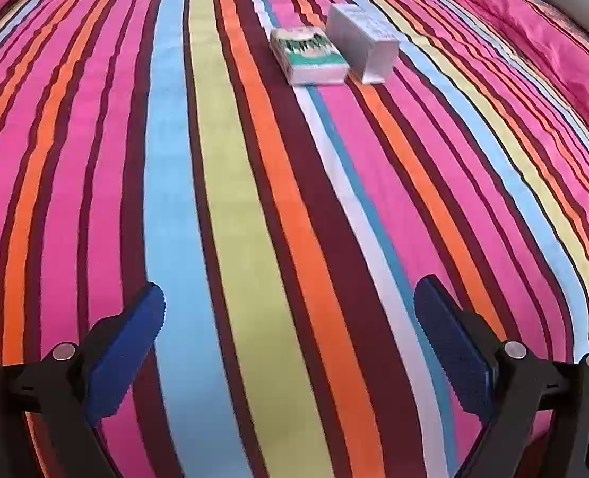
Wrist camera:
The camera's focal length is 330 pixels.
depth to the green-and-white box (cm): 23
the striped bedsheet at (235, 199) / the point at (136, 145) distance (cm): 8
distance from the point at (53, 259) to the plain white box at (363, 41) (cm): 28
